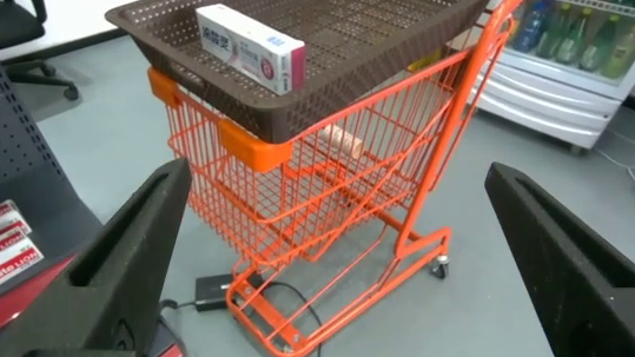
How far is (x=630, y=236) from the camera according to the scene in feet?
4.64

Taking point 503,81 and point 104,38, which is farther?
point 104,38

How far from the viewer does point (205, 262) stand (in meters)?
1.24

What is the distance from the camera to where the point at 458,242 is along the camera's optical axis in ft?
4.41

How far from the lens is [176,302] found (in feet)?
3.63

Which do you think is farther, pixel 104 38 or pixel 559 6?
pixel 104 38

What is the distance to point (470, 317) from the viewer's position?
115.0cm

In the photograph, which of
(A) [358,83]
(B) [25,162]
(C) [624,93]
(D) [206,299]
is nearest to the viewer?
(A) [358,83]

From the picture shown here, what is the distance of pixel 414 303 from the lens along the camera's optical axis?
1168 millimetres

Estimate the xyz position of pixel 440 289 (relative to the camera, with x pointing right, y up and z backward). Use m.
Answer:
(0.382, -0.348, -1.211)

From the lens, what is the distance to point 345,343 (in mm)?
1071

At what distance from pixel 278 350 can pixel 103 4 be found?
233.7 centimetres

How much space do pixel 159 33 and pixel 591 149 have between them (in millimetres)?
1888

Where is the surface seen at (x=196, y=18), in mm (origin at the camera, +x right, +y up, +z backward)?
(-180, 236, -575)

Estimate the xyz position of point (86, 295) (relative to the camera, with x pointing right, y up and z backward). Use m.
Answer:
(-0.044, -0.022, -0.073)

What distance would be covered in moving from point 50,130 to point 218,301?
129.6 cm

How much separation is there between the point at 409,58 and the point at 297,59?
14.5cm

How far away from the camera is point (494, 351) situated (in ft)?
3.55

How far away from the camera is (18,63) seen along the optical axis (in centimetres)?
214.5

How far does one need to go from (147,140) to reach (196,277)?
82.9 cm

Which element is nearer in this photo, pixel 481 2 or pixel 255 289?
pixel 481 2

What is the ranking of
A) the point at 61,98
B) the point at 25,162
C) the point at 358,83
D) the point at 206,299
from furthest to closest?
1. the point at 61,98
2. the point at 206,299
3. the point at 25,162
4. the point at 358,83

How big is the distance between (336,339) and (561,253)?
1.08 m
